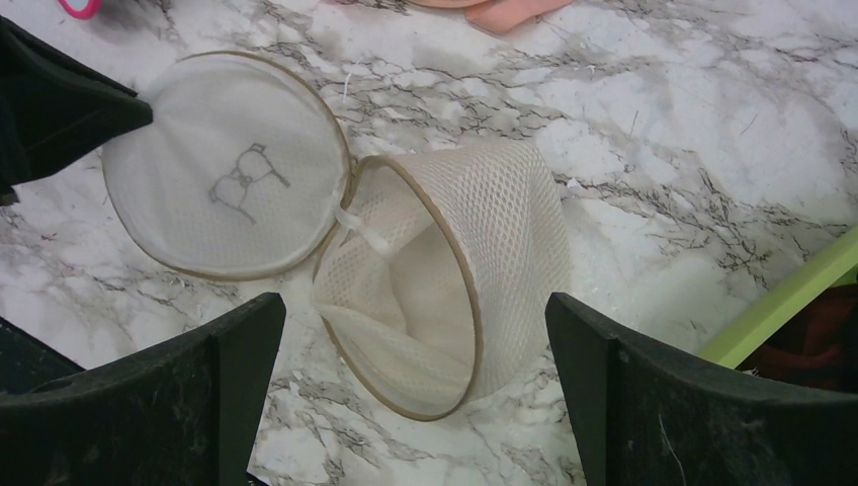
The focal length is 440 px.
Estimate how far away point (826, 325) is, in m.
0.246
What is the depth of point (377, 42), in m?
0.351
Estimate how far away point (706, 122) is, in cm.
32.3
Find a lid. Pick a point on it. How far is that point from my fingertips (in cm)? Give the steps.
Where the fingertips would meet: at (412, 300), depth ≈ 14.9 cm
Lid: at (228, 176), depth ≈ 30.7 cm
Ahead = object depth - fingertip depth = 30.7 - 14.9 = 15.8 cm
Right of the fingertips ≈ -13.7 cm
Down from the fingertips ≈ -6.7 cm
Total distance = √(ahead² + right² + down²) = √(15.8² + (-13.7)² + (-6.7)²) = 22.0 cm
